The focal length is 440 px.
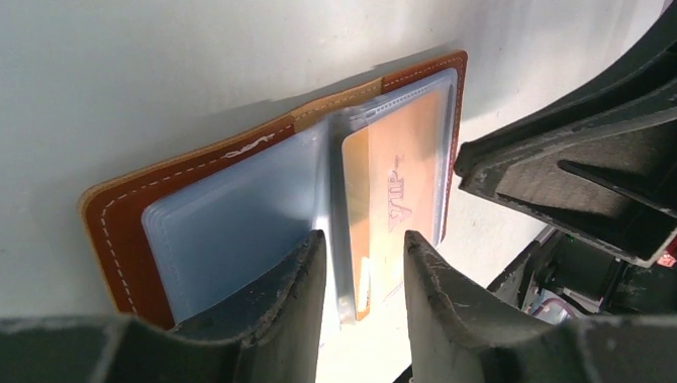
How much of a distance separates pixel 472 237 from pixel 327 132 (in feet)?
0.62

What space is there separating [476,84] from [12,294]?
20.0 cm

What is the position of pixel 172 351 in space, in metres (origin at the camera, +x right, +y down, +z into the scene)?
(-0.015, 0.015, 0.041)

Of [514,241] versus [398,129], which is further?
[514,241]

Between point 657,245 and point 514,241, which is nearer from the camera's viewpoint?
point 657,245

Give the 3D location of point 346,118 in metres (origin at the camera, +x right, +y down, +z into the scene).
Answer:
(0.003, -0.023, 0.138)

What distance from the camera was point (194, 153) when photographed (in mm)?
111

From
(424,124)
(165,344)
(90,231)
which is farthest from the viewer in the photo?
(424,124)

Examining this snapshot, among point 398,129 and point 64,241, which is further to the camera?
point 398,129

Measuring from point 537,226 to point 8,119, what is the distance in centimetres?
43.8

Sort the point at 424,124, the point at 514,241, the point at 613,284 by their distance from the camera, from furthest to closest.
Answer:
the point at 613,284
the point at 514,241
the point at 424,124

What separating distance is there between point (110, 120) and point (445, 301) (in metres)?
0.08

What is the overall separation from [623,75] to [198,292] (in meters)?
0.18

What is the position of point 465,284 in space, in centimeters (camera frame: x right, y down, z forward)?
(2.8, 2.0, 9.4)

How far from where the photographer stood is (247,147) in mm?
119

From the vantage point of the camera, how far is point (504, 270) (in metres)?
0.40

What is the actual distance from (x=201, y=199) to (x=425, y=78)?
0.10 meters

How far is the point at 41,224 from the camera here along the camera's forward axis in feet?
0.30

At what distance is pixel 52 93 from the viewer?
0.278ft

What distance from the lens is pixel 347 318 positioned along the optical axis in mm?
185

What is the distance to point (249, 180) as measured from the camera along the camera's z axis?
117 mm

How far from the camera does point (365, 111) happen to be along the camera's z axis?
142 mm

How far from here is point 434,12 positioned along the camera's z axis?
168 millimetres
